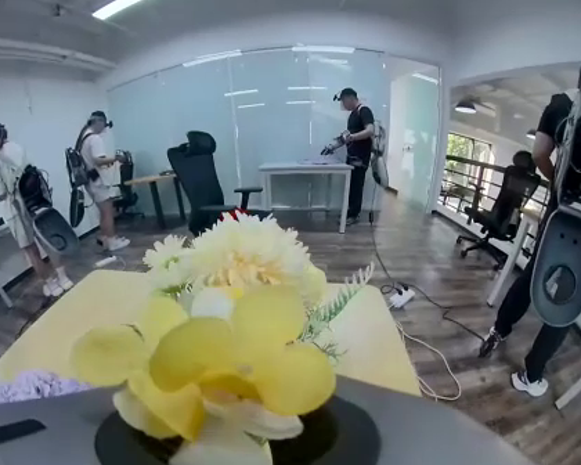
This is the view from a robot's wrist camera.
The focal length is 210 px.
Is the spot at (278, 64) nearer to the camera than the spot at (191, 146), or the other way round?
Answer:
The spot at (191, 146)
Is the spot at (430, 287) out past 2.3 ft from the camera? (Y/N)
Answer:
Y
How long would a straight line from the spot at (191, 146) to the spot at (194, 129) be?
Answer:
7.3 ft
